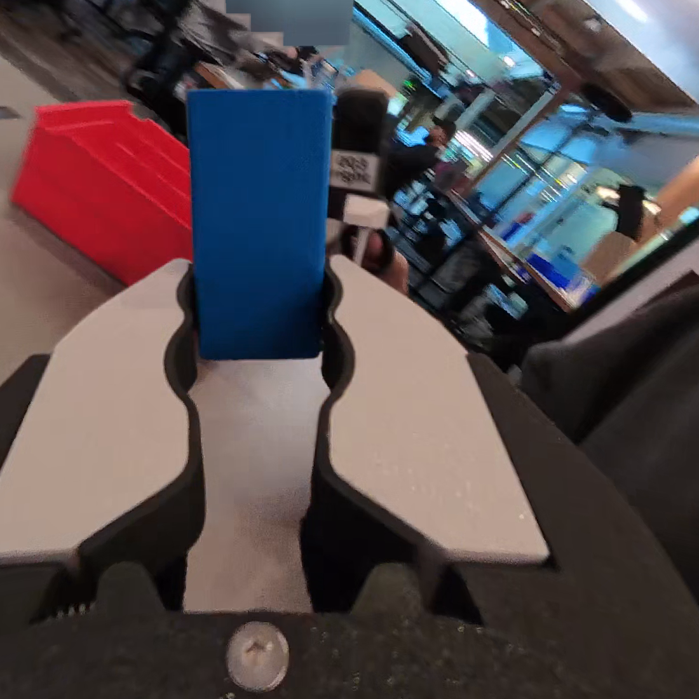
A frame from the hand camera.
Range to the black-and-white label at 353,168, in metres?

Looks like 0.408 m.

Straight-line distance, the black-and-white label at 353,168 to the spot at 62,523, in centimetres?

Just about 38.7 cm.

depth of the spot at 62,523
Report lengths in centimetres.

I'd estimate 6.2 cm.

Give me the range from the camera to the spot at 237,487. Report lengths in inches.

16.8 in.

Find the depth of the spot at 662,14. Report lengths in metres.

3.733 m.

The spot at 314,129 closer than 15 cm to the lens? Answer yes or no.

Yes.

